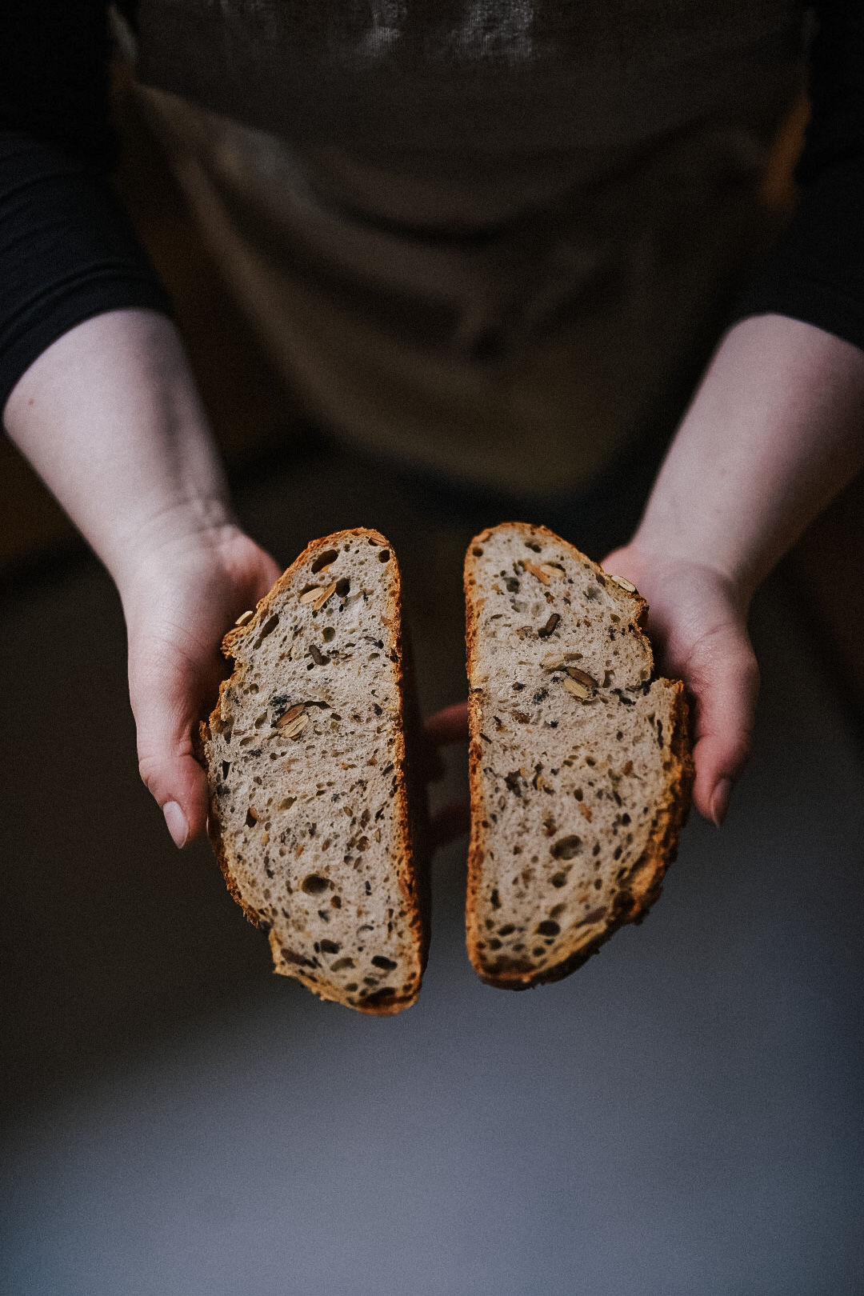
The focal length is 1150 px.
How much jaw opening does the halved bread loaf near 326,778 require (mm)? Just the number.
76
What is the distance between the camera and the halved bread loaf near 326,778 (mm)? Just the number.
436
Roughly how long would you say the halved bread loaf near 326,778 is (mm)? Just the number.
175
